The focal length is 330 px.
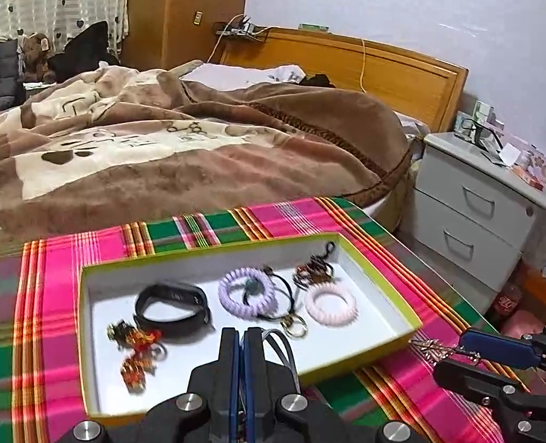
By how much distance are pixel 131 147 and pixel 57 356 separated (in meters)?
0.604

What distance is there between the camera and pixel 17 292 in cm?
25.1

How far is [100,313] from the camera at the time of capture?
256 mm

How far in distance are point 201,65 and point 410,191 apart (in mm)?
1407

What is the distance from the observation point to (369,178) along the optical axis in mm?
811

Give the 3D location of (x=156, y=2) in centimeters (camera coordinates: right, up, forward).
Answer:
(-67.0, 137.6, 160.5)

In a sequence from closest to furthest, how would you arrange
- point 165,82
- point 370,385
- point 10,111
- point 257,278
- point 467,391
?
point 467,391, point 370,385, point 257,278, point 10,111, point 165,82

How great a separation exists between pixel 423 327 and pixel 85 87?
1.355 m

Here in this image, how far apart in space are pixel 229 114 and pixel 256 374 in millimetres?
1047

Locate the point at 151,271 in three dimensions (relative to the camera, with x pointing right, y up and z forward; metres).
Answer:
(-0.114, -0.046, 0.292)

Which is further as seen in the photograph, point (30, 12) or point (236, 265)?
point (30, 12)

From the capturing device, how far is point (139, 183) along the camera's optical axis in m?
0.601

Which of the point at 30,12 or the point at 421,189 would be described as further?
the point at 30,12

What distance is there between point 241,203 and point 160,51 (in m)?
1.624

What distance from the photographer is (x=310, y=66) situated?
1.521m

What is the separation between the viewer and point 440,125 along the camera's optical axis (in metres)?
1.119

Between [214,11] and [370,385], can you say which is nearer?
[370,385]

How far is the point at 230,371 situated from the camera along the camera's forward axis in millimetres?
89

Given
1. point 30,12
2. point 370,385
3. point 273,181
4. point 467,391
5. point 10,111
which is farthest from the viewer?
point 30,12

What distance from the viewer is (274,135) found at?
37.14 inches

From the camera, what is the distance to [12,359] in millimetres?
188

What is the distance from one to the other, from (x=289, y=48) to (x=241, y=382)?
1.795m

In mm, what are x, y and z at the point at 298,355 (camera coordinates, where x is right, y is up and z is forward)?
(23, -111, 258)
